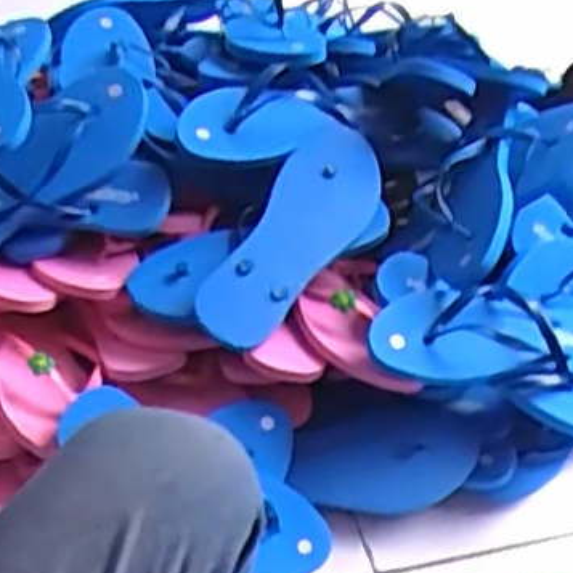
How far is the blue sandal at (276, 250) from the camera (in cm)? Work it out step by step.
Endpoints: (370, 145), (204, 329)
Real size ~ 21.8 cm
Apparent size = sqrt((370 - 204)**2 + (329 - 145)**2) = 248 px
Focal length ~ 1020 px
Depth = focal length * real size / apparent size = 1020 * 21.8 / 248 = 89.7 cm
